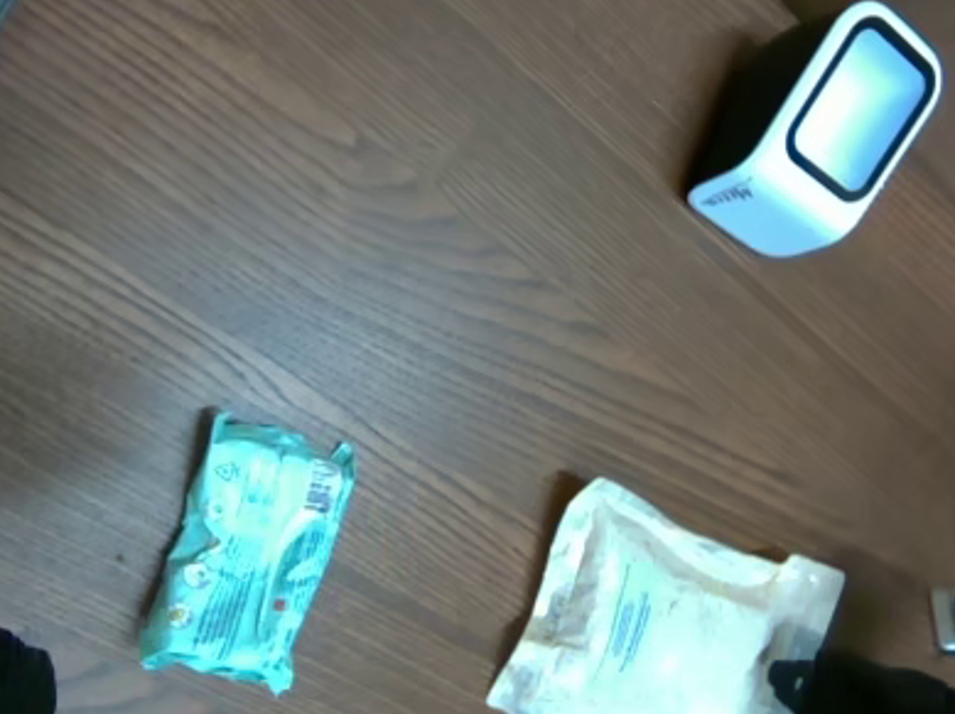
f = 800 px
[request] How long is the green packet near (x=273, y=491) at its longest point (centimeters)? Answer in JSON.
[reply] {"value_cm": 11.5}
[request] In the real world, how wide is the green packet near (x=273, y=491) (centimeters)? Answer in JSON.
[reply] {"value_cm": 6.7}
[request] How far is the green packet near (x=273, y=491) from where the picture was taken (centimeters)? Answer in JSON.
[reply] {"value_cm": 37.6}
